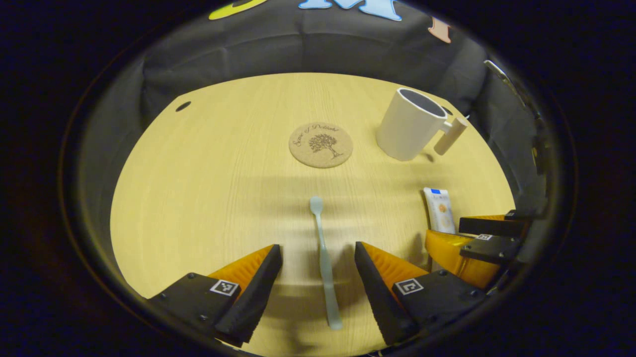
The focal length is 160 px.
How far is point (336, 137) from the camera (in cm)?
24.1
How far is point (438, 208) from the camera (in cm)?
16.9
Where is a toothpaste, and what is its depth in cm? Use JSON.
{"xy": [438, 200], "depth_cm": 17.6}
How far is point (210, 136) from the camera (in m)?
0.24
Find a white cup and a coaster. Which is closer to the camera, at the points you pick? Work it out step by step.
White cup: at (416, 117), depth ≈ 15.4 cm
Coaster: at (321, 144), depth ≈ 23.2 cm
Compare the depths: 15.4 < 23.2
Answer: white cup
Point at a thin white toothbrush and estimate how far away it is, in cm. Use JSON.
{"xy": [316, 209], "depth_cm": 18.0}
